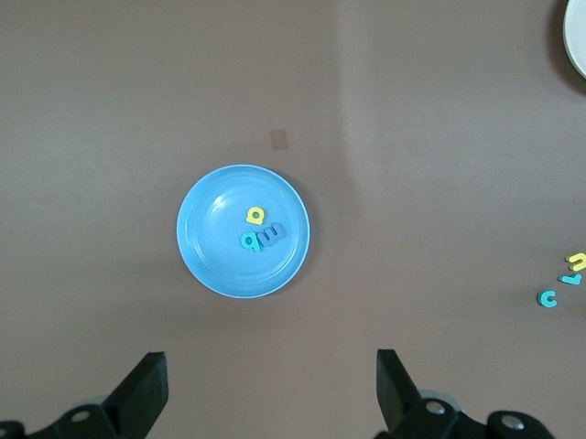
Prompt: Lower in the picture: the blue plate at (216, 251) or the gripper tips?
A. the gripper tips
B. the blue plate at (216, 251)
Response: A

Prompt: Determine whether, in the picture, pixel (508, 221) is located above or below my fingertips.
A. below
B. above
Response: B

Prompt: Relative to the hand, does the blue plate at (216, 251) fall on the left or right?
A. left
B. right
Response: A

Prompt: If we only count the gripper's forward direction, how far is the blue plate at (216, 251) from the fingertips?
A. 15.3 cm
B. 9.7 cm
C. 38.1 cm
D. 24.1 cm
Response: C

